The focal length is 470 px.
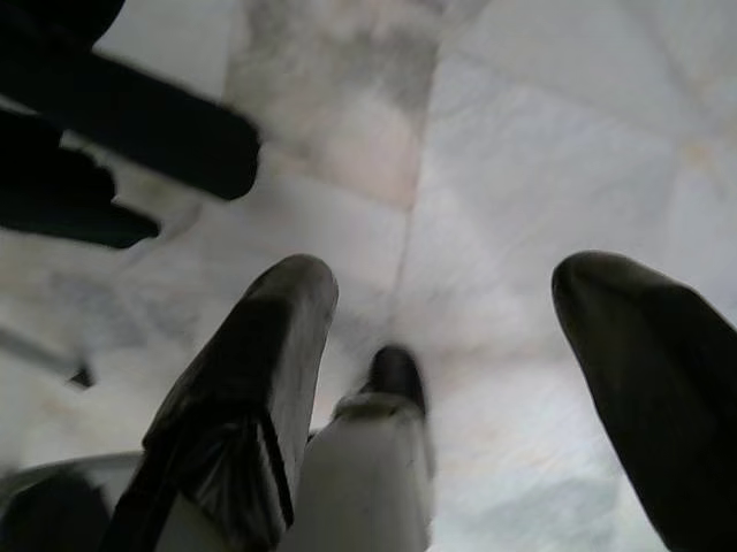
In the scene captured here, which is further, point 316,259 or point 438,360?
point 438,360

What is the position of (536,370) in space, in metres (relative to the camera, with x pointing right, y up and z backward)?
(0.212, -0.127, -0.598)

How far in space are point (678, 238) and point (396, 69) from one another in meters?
0.427

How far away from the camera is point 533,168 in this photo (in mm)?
607

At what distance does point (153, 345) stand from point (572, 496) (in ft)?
2.019

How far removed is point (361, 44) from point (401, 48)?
5.8 cm

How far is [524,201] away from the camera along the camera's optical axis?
608 mm

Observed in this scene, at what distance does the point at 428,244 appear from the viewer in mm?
625

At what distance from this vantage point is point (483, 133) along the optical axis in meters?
0.619

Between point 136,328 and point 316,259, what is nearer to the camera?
point 316,259

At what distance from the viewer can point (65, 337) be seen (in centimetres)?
73.0

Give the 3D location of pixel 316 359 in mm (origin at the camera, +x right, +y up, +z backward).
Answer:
(-10, -16, -87)

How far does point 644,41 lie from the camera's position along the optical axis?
592mm

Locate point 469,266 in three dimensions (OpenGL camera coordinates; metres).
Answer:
(0.129, 0.008, -0.616)

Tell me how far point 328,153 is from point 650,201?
1.394 feet

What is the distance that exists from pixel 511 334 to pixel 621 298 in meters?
0.553

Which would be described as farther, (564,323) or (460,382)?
(460,382)

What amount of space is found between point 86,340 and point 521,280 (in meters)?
0.656

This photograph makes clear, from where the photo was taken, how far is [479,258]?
614 millimetres

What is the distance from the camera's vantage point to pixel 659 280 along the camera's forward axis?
0.077 metres

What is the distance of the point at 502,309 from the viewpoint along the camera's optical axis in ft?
1.992
